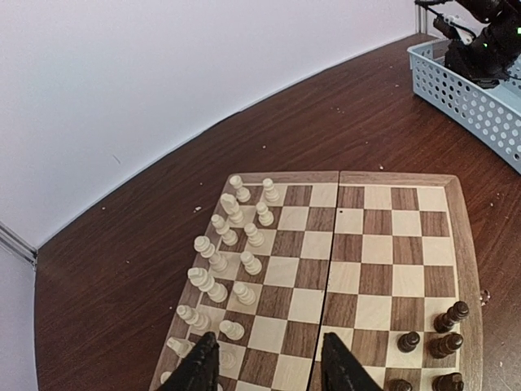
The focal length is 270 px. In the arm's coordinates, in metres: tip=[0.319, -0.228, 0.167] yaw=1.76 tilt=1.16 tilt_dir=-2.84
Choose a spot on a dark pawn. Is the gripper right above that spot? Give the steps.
Dark pawn: at (408, 342)
Going straight down, the gripper lands at: (311, 375)
Offset right in the picture ≈ 0.076 m
Offset up in the picture ≈ 0.012 m
Picture right, in the arm's axes = (cos(yaw), sin(yaw)) = (cos(1.76), sin(1.76)) = (-0.188, 0.982)
Picture up, in the arm's axes = (-sin(yaw), cos(yaw)) = (-0.982, -0.188)
Move = offset right × picture right + offset up × picture up = 0.076 × (-0.188, 0.982) + 0.012 × (-0.982, -0.188) = (-0.026, 0.072) m
Target = tip + move = (0.319, -0.228) + (-0.026, 0.072) = (0.293, -0.156) m
Length of the move = √((-0.026)² + 0.072²) = 0.077 m
Lined up (within 0.02 m)? 0.077 ≥ 0.02, so no
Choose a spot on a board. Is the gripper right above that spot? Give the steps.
Board: at (366, 252)
Going straight down, the gripper lands at: (311, 375)
Offset right in the picture ≈ 0.060 m
Offset up in the picture ≈ 0.105 m
Picture right, in the arm's axes = (cos(yaw), sin(yaw)) = (cos(1.76), sin(1.76)) = (-0.188, 0.982)
Picture up, in the arm's axes = (-sin(yaw), cos(yaw)) = (-0.982, -0.188)
Move = offset right × picture right + offset up × picture up = 0.060 × (-0.188, 0.982) + 0.105 × (-0.982, -0.188) = (-0.114, 0.039) m
Target = tip + move = (0.319, -0.228) + (-0.114, 0.039) = (0.205, -0.189) m
Length of the move = √((-0.114)² + 0.039²) = 0.120 m
Lined up (within 0.02 m)? 0.120 ≥ 0.02, so no
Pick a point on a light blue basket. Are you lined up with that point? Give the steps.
Light blue basket: at (489, 113)
Going straight down, the gripper lands at: (311, 375)
Offset right in the picture ≈ 0.275 m
Offset up in the picture ≈ 0.248 m
Picture right, in the arm's axes = (cos(yaw), sin(yaw)) = (cos(1.76), sin(1.76)) = (-0.188, 0.982)
Picture up, in the arm's axes = (-sin(yaw), cos(yaw)) = (-0.982, -0.188)
Move = offset right × picture right + offset up × picture up = 0.275 × (-0.188, 0.982) + 0.248 × (-0.982, -0.188) = (-0.295, 0.223) m
Target = tip + move = (0.319, -0.228) + (-0.295, 0.223) = (0.024, -0.005) m
Length of the move = √((-0.295)² + 0.223²) = 0.370 m
Lined up (within 0.02 m)? 0.370 ≥ 0.02, so no
